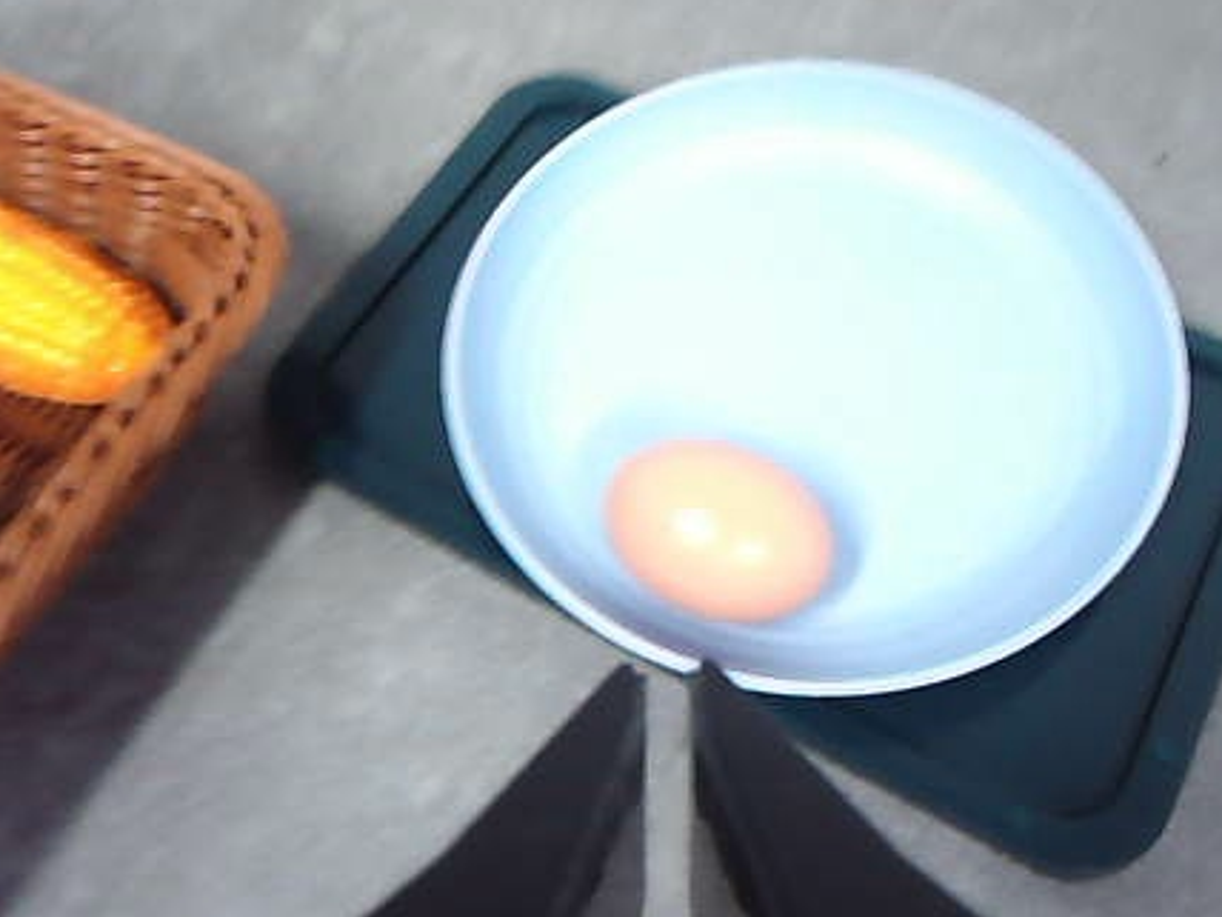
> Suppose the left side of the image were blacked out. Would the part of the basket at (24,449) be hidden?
yes
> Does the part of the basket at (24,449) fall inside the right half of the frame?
no
